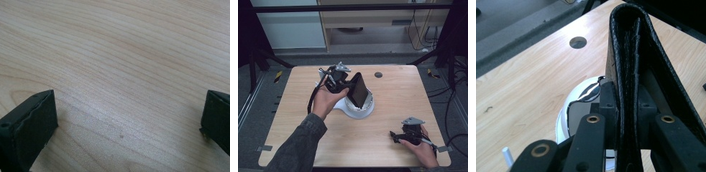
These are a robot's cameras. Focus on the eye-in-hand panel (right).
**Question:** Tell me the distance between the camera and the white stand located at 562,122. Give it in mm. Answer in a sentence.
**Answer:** The camera is 233 mm from the white stand located at 562,122.

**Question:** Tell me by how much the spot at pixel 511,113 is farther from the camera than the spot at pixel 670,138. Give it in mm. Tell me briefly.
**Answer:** It's 293 mm farther away.

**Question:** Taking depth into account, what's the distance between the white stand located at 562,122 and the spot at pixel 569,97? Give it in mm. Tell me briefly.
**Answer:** Just about 38 mm.

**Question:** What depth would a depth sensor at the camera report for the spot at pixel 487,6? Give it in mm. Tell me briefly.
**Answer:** It's 1619 mm away.

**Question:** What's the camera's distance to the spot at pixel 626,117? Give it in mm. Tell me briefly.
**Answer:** Roughly 80 mm.

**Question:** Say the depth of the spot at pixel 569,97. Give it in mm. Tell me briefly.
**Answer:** About 235 mm from the camera.

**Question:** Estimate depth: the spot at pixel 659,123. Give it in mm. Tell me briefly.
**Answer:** 67 mm, roughly.

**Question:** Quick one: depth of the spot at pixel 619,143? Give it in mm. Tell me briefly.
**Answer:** Approximately 77 mm.

